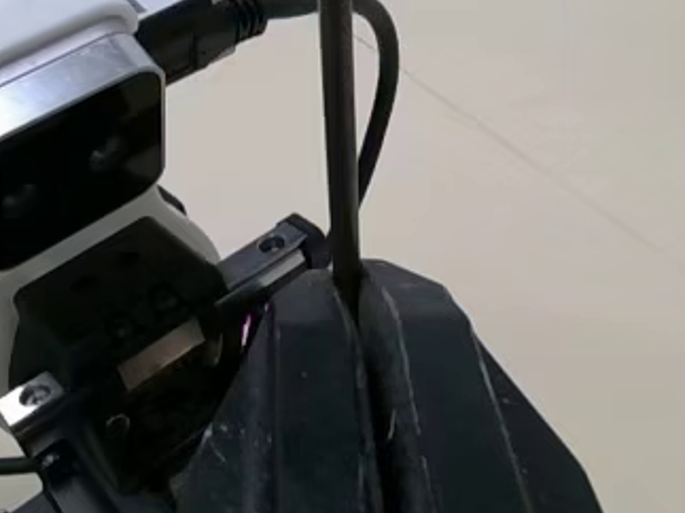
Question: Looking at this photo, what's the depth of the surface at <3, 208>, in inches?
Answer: roughly 5.6 in

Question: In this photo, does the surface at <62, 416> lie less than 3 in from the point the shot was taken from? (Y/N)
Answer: N

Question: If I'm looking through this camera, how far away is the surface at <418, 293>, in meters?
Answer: roughly 0.084 m

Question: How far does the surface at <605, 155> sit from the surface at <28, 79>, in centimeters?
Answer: roughly 42.2 cm

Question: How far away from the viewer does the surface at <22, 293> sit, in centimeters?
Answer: roughly 16.3 cm

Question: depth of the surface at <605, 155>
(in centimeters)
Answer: roughly 50.1 cm

